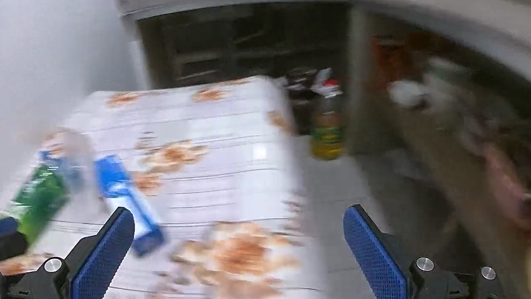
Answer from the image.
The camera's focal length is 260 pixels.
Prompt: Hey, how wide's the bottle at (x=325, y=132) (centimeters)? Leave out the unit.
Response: 11.8

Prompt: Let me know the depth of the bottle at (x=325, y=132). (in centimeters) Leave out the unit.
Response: 103.9

